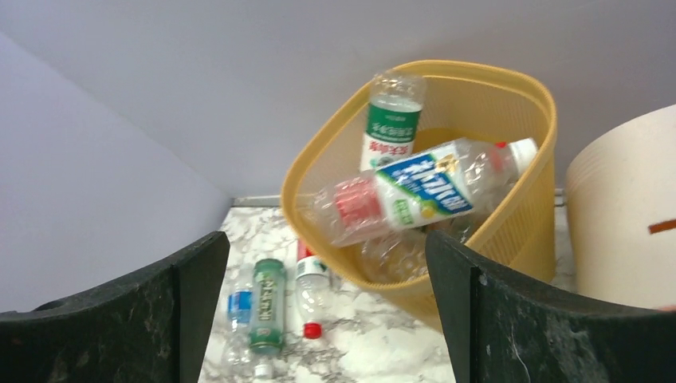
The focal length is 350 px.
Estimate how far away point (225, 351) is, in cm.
70.7
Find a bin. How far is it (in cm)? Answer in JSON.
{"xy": [489, 104], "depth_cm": 37.2}
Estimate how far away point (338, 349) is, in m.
0.584
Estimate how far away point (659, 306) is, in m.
0.226
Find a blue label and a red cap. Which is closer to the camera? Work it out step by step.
Blue label: pixel (428, 185), depth ≈ 28.9 cm
Red cap: pixel (311, 327), depth ≈ 58.3 cm
Depths: 28.9 < 58.3
Answer: blue label
